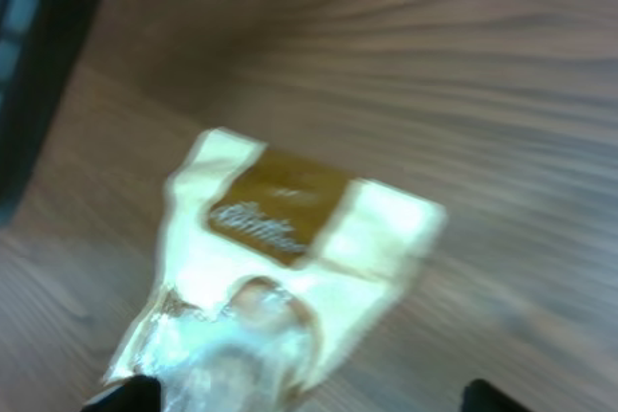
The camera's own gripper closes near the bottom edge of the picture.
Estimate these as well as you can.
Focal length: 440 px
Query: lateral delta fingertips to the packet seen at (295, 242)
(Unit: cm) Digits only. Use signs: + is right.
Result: -1.0
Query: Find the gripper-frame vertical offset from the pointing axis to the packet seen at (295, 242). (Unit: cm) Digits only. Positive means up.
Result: -2.2
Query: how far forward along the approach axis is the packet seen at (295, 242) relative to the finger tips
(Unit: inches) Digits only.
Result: 5.0
